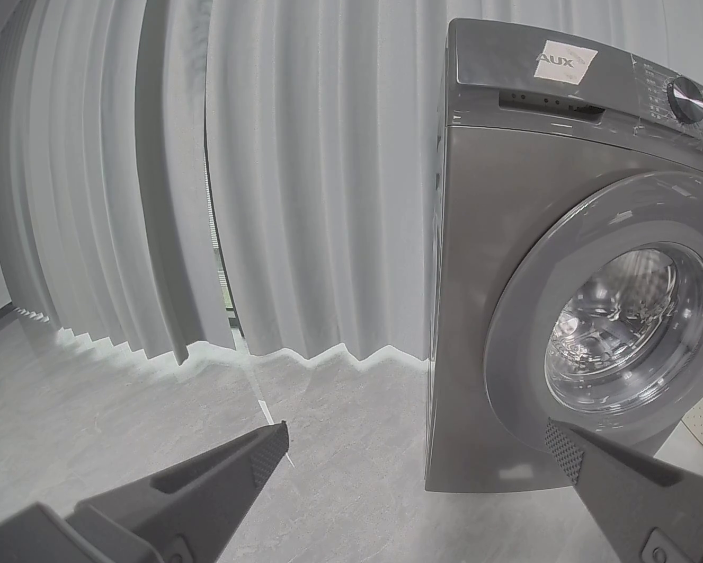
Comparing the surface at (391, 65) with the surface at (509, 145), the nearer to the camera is the surface at (509, 145).
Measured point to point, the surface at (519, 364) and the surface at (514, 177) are twenty-four centimetres apart.
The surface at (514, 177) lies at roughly twenty-five centimetres from the camera.
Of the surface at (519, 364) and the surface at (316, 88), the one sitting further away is the surface at (316, 88).
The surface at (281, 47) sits sixty-eight centimetres from the camera.
